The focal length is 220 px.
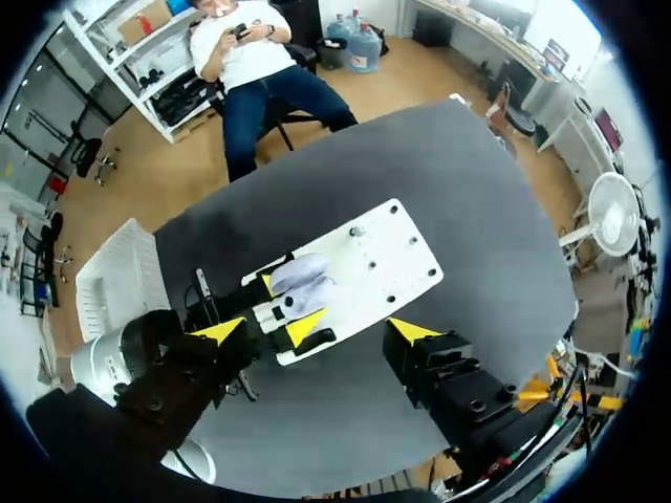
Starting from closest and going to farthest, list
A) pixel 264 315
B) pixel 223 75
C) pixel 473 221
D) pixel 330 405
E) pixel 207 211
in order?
pixel 264 315 → pixel 330 405 → pixel 473 221 → pixel 207 211 → pixel 223 75

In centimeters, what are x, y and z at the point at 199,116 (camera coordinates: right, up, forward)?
(-105.7, 109.2, 145.7)

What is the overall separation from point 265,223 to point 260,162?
108.0 centimetres

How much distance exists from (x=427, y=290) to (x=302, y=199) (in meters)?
0.262

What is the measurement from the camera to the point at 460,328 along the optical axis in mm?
303

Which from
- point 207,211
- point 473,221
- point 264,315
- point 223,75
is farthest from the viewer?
point 223,75

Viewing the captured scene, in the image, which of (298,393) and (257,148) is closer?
(298,393)

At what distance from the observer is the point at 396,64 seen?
59.15 inches

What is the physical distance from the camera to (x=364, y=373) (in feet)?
0.989

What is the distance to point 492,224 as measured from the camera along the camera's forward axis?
34.3cm

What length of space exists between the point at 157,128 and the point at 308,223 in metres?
1.860

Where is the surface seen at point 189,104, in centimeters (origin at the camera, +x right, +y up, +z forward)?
(-106.1, 111.1, 126.0)

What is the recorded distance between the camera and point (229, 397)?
30.2 centimetres

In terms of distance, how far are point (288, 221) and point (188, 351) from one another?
0.319 metres

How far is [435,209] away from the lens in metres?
0.360

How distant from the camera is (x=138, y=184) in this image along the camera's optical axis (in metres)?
1.404

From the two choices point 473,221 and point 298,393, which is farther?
point 473,221

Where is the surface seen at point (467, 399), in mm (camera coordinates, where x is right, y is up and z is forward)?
(42, -45, 42)

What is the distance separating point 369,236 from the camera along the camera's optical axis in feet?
1.151

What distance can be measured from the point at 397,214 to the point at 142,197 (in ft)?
6.381

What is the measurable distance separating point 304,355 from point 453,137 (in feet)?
1.751

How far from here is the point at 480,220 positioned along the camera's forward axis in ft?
1.138
